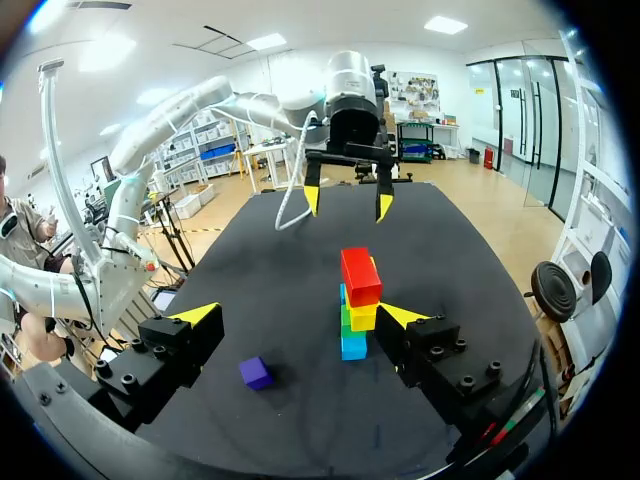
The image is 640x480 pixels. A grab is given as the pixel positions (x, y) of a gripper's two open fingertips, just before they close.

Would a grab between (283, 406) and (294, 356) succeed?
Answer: No

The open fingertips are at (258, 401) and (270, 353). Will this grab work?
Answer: Yes

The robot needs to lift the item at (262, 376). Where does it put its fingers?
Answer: [[241, 382], [278, 368]]

